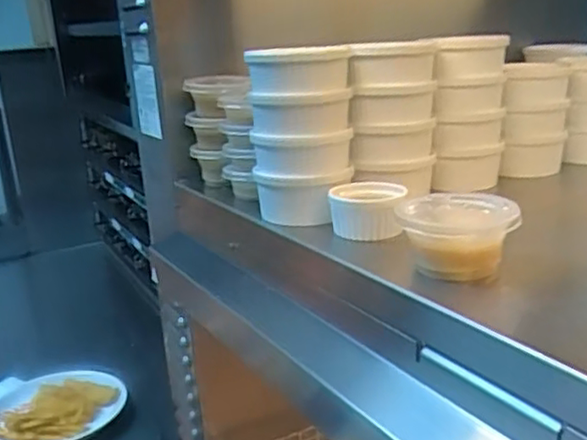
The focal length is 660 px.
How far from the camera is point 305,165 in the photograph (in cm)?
50.1

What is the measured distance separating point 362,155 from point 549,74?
0.213m

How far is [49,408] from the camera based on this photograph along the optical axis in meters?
1.028

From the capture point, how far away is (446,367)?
0.362 meters

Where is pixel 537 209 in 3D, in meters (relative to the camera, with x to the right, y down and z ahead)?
(0.243, -0.011, 0.656)

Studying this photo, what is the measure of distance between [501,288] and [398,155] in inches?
9.67

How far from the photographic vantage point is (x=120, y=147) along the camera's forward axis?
1.469 m

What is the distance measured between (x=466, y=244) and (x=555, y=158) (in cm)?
31.5

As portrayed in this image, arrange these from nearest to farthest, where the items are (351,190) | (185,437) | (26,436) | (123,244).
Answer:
(351,190) → (185,437) → (26,436) → (123,244)

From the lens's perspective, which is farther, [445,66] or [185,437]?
[185,437]

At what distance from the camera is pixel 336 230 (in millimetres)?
493

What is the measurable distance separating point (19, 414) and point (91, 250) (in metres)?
0.809

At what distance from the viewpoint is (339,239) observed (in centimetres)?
48.8

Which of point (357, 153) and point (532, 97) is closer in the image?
point (357, 153)

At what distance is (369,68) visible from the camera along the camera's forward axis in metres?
0.534

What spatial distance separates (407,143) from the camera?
1.777ft

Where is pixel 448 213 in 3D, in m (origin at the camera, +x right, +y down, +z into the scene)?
(0.102, -0.004, 0.433)

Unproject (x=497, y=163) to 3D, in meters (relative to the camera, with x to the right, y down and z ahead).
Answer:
(0.188, -0.052, 0.608)

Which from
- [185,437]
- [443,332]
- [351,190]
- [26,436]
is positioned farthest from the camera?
[26,436]

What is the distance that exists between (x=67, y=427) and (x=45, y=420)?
3.7 cm

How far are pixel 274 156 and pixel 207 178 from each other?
171 mm

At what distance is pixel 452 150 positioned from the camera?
58.3cm

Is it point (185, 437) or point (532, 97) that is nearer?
point (532, 97)
